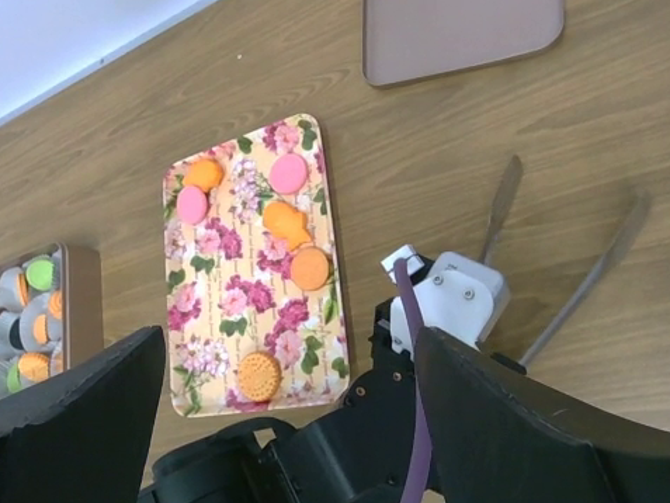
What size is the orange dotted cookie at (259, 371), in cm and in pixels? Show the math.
Physical span ≈ 4.8 cm
Edges: (259, 351), (259, 401)
Apparent span = 401 - 351 = 50 px
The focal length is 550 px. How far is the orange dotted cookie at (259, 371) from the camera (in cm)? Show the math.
Distance from the camera = focal length * physical span / apparent span = 550 * 4.8 / 50 = 52.8 cm
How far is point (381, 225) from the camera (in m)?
0.523
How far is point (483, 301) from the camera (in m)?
0.289
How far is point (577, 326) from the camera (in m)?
0.424
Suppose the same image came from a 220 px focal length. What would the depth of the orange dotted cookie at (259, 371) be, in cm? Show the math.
Distance from the camera = focal length * physical span / apparent span = 220 * 4.8 / 50 = 21.1 cm
